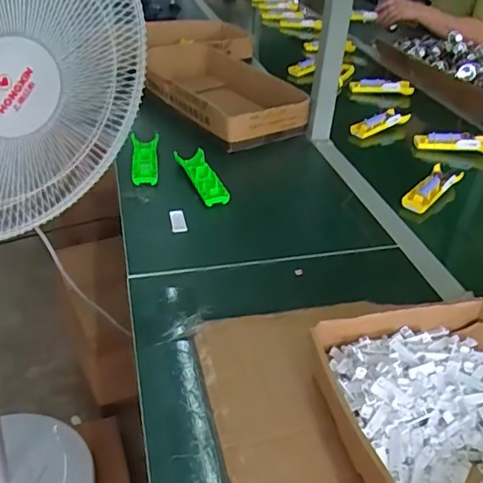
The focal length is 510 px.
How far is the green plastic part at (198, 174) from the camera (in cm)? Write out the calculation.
Opposite edges: (176, 151), (210, 207)
Physical span ≈ 11.3 cm
Span in pixels = √((210 − 176)² + (207 − 151)²) = 66 px
Depth = focal length × physical span ÷ span in pixels = 510 × 11.3 ÷ 66 = 87.3 cm
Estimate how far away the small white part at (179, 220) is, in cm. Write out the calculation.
Opposite edges: (176, 210), (180, 232)
Physical span ≈ 3.5 cm
Span in pixels = √((180 − 176)² + (232 − 210)²) = 22 px
Depth = focal length × physical span ÷ span in pixels = 510 × 3.5 ÷ 22 = 81.1 cm
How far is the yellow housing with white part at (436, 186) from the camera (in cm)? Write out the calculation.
Opposite edges: (416, 214), (459, 171)
Physical span ≈ 10.9 cm
Span in pixels = √((459 − 416)² + (214 − 171)²) = 61 px
Depth = focal length × physical span ÷ span in pixels = 510 × 10.9 ÷ 61 = 91.1 cm
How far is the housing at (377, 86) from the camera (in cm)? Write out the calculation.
Opposite edges: (348, 86), (414, 87)
Physical span ≈ 17.6 cm
Span in pixels = √((414 − 348)² + (87 − 86)²) = 66 px
Depth = focal length × physical span ÷ span in pixels = 510 × 17.6 ÷ 66 = 136.0 cm
